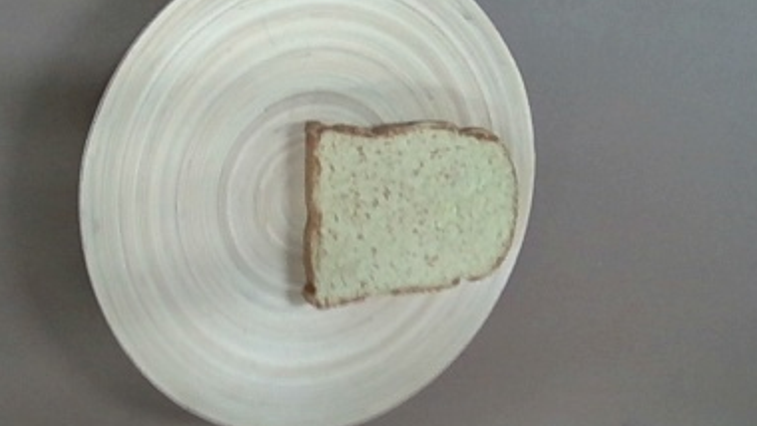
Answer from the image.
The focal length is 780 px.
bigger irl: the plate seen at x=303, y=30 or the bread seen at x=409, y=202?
plate
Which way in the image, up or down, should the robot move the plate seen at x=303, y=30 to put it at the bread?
down
